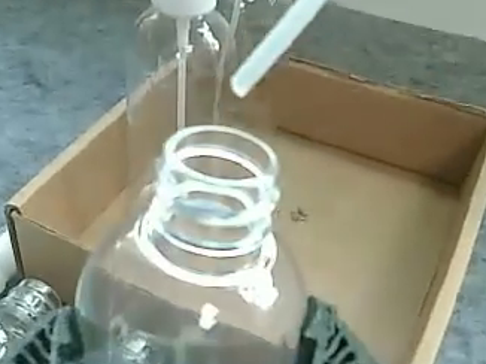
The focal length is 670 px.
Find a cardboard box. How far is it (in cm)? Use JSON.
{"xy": [388, 167], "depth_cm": 33.2}
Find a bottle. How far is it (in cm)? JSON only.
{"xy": [191, 294], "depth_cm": 11.4}
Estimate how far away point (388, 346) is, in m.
0.253
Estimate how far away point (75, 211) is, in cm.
27.7
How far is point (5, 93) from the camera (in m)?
0.371
